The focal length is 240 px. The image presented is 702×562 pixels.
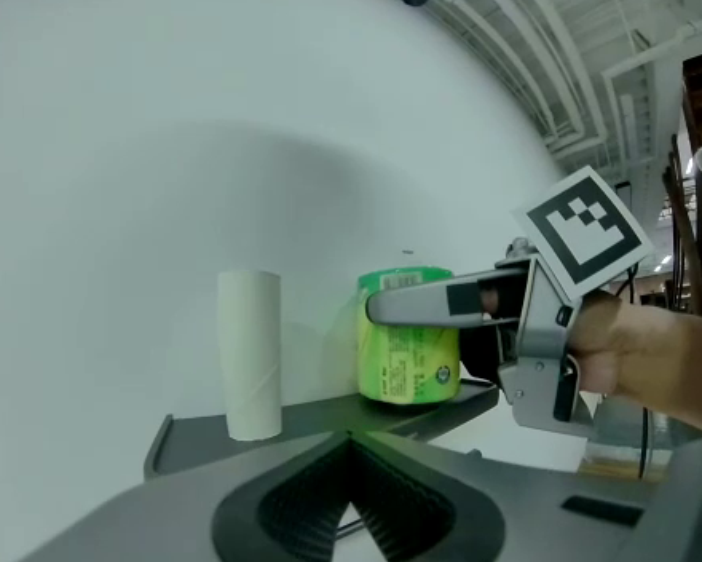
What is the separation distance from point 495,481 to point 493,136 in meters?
0.88

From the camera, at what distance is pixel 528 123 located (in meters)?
1.17

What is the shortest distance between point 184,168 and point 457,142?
1.676 ft

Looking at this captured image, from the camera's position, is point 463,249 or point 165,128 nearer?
point 165,128

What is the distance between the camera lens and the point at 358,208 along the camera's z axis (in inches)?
10.87

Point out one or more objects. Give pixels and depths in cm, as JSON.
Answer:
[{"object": "tube", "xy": [252, 355], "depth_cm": 12.8}, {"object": "roll", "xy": [406, 364], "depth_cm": 16.6}, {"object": "shelf", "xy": [205, 436], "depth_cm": 12.5}]

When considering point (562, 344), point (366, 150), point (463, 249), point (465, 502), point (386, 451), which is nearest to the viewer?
point (465, 502)

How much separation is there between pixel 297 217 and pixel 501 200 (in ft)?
1.75

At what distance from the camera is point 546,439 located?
1.483 feet

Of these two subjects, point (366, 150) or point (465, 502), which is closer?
point (465, 502)

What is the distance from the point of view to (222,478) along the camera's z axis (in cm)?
5.4

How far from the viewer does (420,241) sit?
0.32 metres

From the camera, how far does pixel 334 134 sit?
11.32 inches

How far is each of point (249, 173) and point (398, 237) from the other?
0.596 feet

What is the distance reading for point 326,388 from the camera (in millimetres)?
205

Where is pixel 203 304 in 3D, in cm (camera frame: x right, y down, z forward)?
(-11.5, 1.5, 17.0)

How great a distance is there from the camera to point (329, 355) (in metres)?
0.21

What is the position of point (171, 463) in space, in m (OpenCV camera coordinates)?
(-0.107, 0.104, 0.096)
